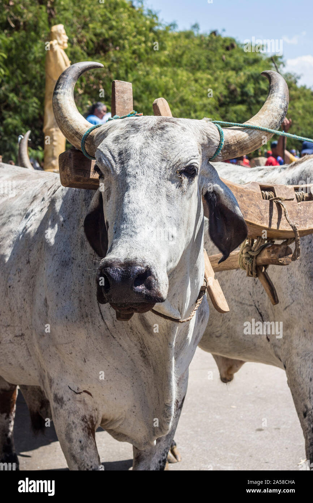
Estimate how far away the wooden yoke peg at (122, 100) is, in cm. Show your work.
Edge pixels: (122, 80), (122, 115)
Physical span ≈ 18.4 cm
Span in pixels = 115 - 80 = 35 px
Focal length ≈ 530 px
Depth = focal length · physical span / span in pixels = 530 · 18.4 / 35 = 278.6 cm
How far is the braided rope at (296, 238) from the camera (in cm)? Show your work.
Edge pixels: (298, 193), (294, 260)
Physical span ≈ 37.4 cm
Span in pixels = √((298 - 294)² + (260 - 193)²) = 67 px
Depth = focal length · physical span / span in pixels = 530 · 37.4 / 67 = 295.9 cm
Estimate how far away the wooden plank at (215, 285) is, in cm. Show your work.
Edge pixels: (203, 250), (229, 311)
Physical span ≈ 36.8 cm
Span in pixels = √((229 - 203)² + (311 - 250)²) = 66 px
Depth = focal length · physical span / span in pixels = 530 · 36.8 / 66 = 295.5 cm
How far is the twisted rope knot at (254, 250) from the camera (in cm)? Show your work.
Edge pixels: (265, 238), (247, 276)
Physical span ≈ 24.3 cm
Span in pixels = √((265 - 247)² + (276 - 238)²) = 42 px
Depth = focal length · physical span / span in pixels = 530 · 24.3 / 42 = 306.6 cm
